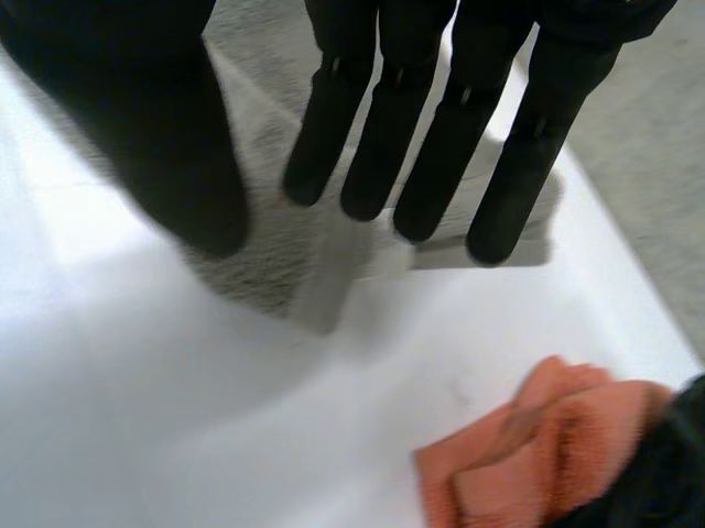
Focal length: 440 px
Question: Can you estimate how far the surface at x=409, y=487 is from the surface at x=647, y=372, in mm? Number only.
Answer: 309

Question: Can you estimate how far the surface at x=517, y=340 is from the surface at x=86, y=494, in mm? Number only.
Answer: 245

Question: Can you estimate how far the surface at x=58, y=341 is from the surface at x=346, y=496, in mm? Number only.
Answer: 121

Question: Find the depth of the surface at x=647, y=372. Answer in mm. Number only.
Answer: 385

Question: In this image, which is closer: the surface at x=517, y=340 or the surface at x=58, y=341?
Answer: surface at x=58, y=341

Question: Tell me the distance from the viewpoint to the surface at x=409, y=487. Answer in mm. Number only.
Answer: 192

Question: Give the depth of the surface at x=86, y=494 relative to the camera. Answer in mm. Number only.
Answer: 130

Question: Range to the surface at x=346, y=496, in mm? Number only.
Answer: 175

